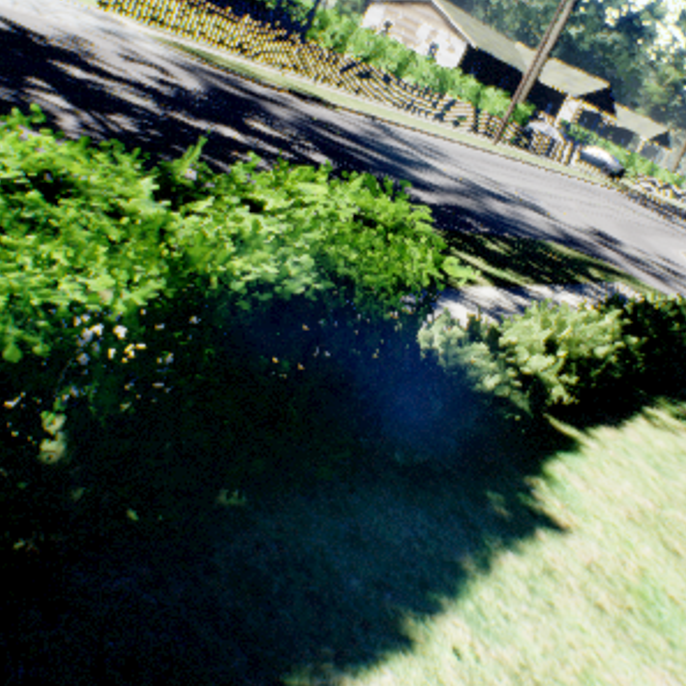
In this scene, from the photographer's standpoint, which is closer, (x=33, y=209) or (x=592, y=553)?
(x=33, y=209)

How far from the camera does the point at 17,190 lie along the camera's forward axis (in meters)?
3.10

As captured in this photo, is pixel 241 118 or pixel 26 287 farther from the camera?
pixel 241 118

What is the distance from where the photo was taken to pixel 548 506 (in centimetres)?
610

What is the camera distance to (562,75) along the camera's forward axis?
198 feet

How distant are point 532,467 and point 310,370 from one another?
325cm

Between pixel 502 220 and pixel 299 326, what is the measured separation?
553 inches

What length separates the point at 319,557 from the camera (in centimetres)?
454

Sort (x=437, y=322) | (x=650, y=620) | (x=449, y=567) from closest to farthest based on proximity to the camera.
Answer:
(x=449, y=567) < (x=650, y=620) < (x=437, y=322)

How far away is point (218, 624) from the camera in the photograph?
3.86 metres

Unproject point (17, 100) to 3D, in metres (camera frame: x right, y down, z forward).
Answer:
(-4.18, -3.19, 9.74)

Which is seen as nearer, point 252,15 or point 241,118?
point 241,118

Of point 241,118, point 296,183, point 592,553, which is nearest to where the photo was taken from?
point 296,183

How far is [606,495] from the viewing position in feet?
21.9

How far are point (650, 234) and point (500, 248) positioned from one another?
1826cm

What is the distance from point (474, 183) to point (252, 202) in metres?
17.2

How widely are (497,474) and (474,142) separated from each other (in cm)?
2712

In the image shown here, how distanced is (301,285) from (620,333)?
6.70 metres

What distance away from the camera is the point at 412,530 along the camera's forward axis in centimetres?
511

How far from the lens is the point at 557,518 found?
6.00 metres

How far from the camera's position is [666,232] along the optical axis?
3292cm

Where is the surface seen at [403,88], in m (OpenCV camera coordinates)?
(2.57, -10.73, 29.83)

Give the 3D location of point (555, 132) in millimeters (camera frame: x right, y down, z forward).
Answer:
(15842, -15613, 51857)
